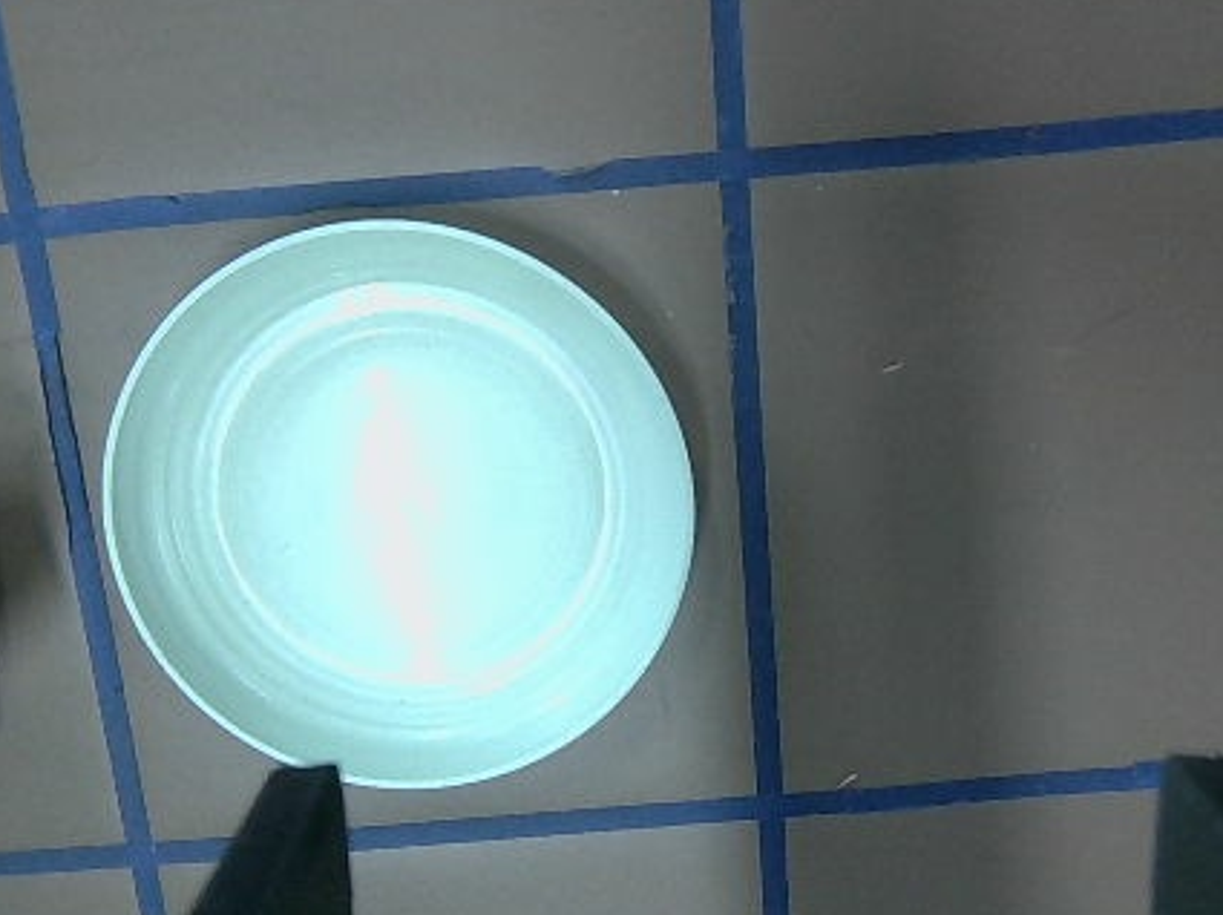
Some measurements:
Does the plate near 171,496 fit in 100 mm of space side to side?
no

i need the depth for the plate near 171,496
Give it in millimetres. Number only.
460

